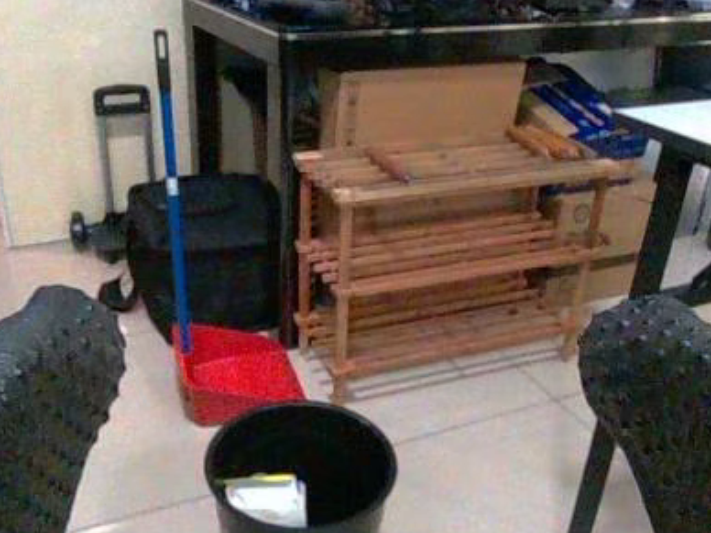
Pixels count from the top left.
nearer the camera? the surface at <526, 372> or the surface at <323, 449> the surface at <323, 449>
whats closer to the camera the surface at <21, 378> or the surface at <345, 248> the surface at <21, 378>
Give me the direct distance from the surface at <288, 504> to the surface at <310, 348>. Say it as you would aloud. sixty centimetres
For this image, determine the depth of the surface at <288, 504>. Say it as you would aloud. ninety-five centimetres
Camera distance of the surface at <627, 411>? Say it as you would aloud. ten centimetres
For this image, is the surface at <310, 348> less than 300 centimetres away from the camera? yes
